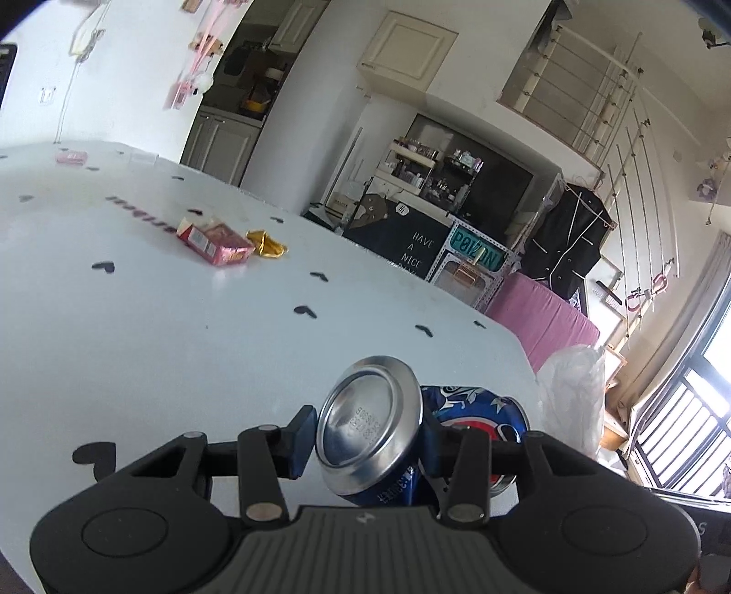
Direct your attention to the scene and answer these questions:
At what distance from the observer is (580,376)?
0.177m

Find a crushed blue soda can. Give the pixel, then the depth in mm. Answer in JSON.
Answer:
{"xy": [370, 411], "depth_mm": 132}

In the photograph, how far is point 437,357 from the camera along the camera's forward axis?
1.332 ft

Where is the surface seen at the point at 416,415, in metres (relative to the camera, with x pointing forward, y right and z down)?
(0.119, 0.018, 0.029)

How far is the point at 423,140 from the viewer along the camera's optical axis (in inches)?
85.78

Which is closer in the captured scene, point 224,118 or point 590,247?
point 590,247

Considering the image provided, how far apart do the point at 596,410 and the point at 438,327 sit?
33.1cm

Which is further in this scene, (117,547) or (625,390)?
(625,390)

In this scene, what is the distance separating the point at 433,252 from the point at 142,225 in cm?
192.9

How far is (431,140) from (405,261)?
96.2cm

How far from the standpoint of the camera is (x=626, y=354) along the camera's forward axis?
2.335 metres

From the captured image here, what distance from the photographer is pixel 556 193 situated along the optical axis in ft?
5.596

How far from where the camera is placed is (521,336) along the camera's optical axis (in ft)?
6.180

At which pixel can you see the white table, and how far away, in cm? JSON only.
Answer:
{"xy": [182, 342], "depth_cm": 23.3}

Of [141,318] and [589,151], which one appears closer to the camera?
[141,318]

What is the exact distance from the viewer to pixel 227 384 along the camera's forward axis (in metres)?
0.222

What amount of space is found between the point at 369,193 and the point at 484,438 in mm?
2228

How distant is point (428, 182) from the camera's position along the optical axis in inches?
80.83

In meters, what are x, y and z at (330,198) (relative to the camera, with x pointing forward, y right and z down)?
(2.515, -0.269, -1.056)
